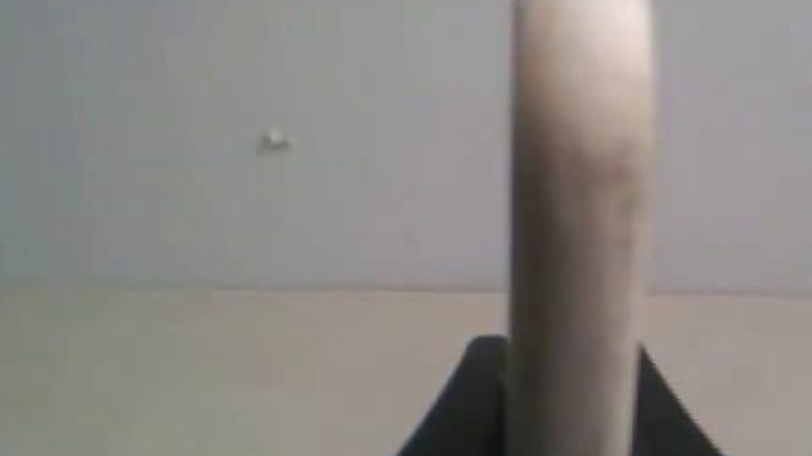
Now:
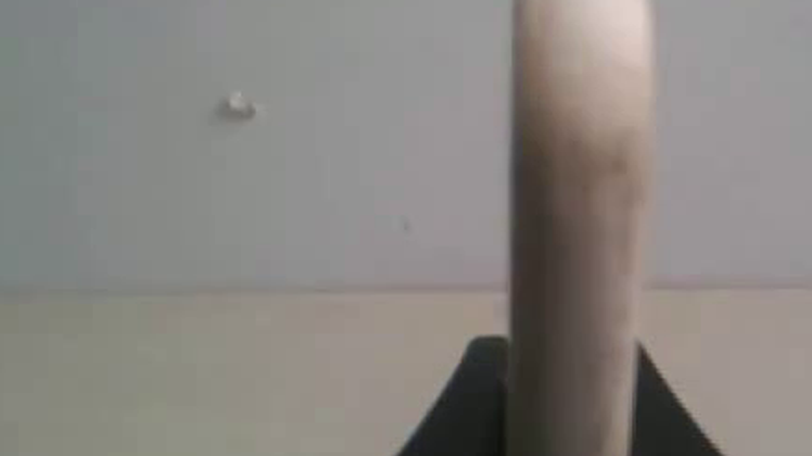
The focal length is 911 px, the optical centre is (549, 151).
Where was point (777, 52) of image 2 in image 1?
[697, 115]
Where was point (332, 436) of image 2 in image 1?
[349, 405]
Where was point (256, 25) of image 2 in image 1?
[295, 82]
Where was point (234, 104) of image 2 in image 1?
[277, 142]
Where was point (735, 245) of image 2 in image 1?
[671, 262]
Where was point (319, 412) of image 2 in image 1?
[340, 386]
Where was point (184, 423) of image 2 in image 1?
[237, 392]
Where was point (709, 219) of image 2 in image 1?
[650, 241]
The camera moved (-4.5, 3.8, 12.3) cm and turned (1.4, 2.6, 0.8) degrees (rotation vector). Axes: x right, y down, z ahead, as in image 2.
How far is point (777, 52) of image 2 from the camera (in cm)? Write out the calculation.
In image 1: (697, 115)
Lens distortion: small
With the camera's turn undone = (697, 115) rotated by (-1.4, -2.6, -0.8) degrees = (654, 136)
Disparity in x = 654 − 777 = -123 px
Pixels from centre = 654 − 549 = 105 px
Depth = (focal length × move right − pixels from centre × move ahead) / disparity = (911 × (-4.5) − 105 × 12.3) / (-123) = (-4099.5 − 1291.5) / (-123) = -5391 / (-123) = 43.8 cm
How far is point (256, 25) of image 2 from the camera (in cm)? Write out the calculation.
In image 1: (295, 82)
Lens distortion: small
With the camera's turn undone = (295, 82) rotated by (-1.4, -2.6, -0.8) degrees = (249, 107)
Disparity in y = 107 − 25 = 82 px
Pixels from centre = 107 − 151 = -44 px
Depth = (focal length × move down − pixels from centre × move ahead) / disparity = (911 × 3.8 − (-44) × 12.3) / 82 = (3461.8 − (-541.2)) / 82 = 4003 / 82 = 48.8 cm
